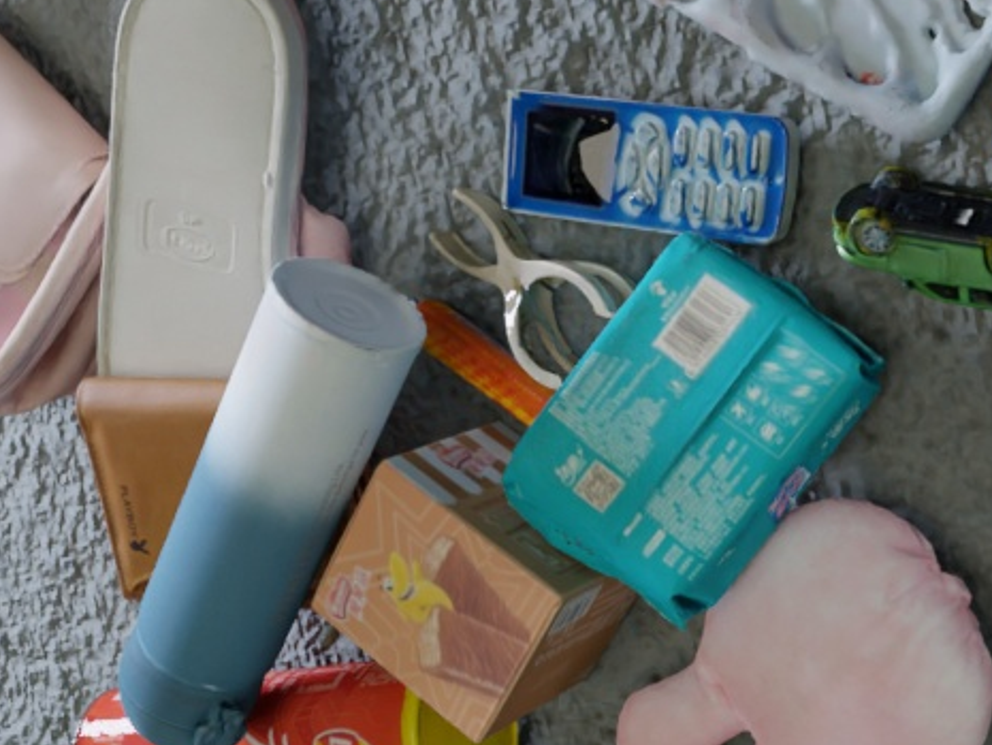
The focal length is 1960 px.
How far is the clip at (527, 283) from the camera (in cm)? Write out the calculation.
Edge pixels: (449, 192), (612, 316)
Actual size ≈ 8.3 cm
Size in pixels = √((612 − 449)² + (316 − 192)²) = 205 px
Depth = focal length × actual size ÷ size in pixels = 1960 × 8.3 ÷ 205 = 79.4 cm
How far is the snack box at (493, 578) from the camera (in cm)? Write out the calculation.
Edge pixels: (378, 463), (549, 701)
Actual size ≈ 12.0 cm
Size in pixels = √((549 − 378)² + (701 − 463)²) = 293 px
Depth = focal length × actual size ÷ size in pixels = 1960 × 12.0 ÷ 293 = 80.3 cm
